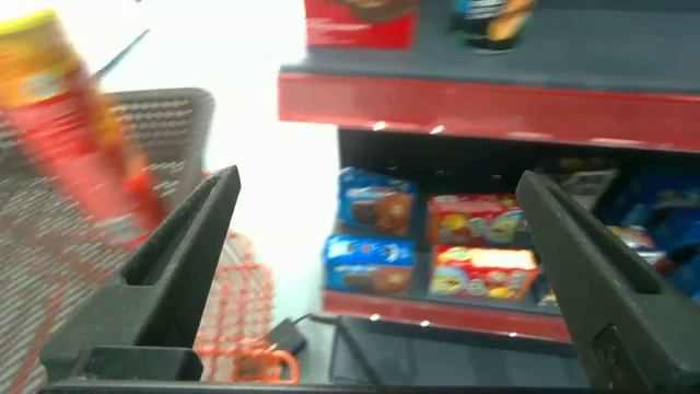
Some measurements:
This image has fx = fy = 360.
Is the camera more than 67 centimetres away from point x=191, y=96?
No
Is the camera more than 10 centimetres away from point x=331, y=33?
Yes
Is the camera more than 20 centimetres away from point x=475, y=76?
Yes
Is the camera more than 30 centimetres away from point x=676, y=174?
Yes
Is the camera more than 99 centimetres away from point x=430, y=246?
No
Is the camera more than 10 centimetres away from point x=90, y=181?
Yes
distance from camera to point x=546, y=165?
The z-distance from the camera to point x=546, y=165 is 58 centimetres.
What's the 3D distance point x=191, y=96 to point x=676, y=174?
Point x=191, y=96 and point x=676, y=174 are 73 centimetres apart.
